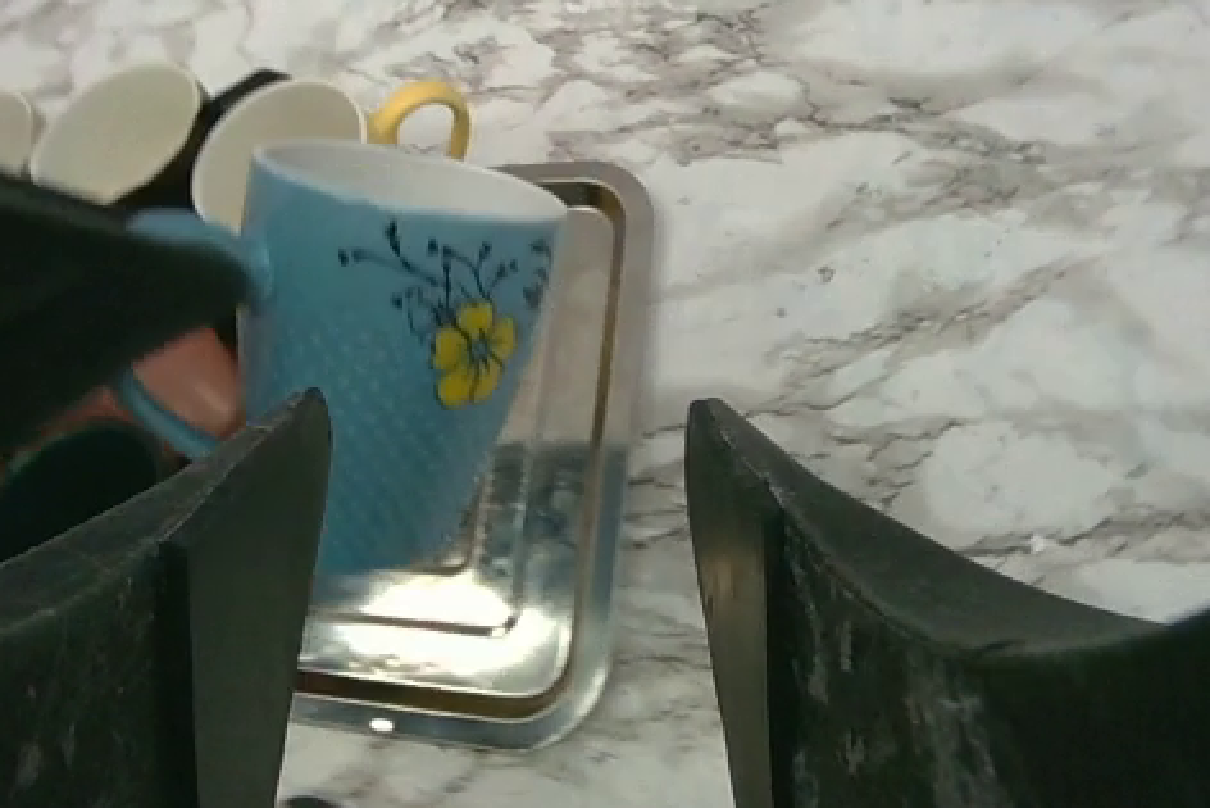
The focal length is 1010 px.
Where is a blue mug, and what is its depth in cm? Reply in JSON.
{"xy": [398, 262], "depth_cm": 22.7}
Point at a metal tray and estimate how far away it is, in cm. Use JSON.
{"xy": [478, 647], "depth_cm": 40.2}
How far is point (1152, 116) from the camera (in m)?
0.415
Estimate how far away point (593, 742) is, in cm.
37.4
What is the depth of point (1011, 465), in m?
0.372
